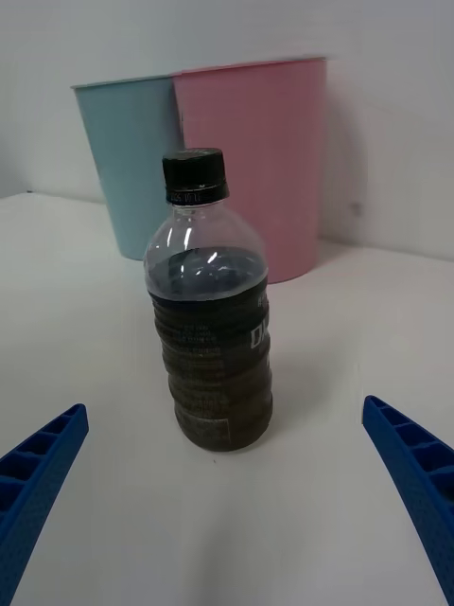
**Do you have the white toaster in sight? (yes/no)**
no

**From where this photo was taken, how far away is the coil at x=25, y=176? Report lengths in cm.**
not visible

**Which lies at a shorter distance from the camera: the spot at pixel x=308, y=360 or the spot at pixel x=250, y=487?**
the spot at pixel x=250, y=487

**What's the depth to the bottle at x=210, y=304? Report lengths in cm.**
18.4 cm

